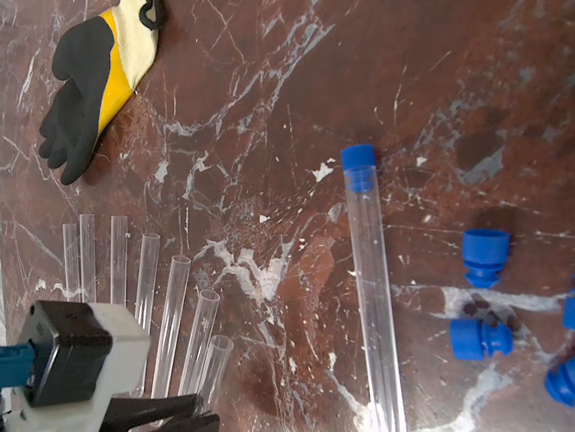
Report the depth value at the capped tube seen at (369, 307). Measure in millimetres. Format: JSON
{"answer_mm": 202}
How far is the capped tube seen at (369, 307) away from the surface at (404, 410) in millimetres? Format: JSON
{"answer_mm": 49}
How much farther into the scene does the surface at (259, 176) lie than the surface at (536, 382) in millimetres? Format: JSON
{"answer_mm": 83}
